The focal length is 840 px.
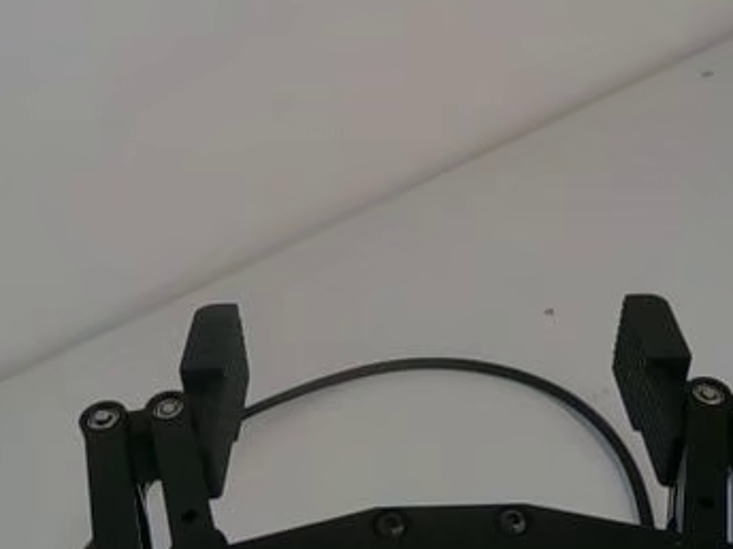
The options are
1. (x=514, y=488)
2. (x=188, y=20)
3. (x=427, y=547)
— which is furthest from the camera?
(x=188, y=20)

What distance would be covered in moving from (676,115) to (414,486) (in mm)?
377

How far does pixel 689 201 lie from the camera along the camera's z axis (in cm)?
50.1

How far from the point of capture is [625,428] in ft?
1.19

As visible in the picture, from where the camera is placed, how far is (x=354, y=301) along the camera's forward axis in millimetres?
476

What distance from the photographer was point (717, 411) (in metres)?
0.14

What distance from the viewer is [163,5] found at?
0.44m

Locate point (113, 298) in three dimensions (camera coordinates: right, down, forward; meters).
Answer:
(-0.141, 0.014, 0.480)

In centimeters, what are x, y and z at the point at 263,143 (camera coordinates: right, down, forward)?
(-6.0, -7.7, 49.6)

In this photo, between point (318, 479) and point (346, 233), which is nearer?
point (318, 479)

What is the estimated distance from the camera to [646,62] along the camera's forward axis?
0.65 meters

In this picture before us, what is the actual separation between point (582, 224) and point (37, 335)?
1.040 feet

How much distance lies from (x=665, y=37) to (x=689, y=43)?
0.03 meters

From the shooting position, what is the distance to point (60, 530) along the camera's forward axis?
1.219ft

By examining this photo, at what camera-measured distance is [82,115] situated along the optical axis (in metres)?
0.44

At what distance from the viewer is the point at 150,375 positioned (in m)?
0.45

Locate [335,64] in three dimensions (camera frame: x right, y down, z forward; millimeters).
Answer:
(-18, -126, 503)

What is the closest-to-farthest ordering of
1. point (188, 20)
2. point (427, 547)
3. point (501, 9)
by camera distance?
point (427, 547) < point (188, 20) < point (501, 9)

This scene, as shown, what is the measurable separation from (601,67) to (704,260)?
0.763ft

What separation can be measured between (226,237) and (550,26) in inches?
10.78

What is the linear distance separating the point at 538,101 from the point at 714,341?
0.26 meters

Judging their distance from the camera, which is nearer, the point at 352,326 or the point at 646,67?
the point at 352,326
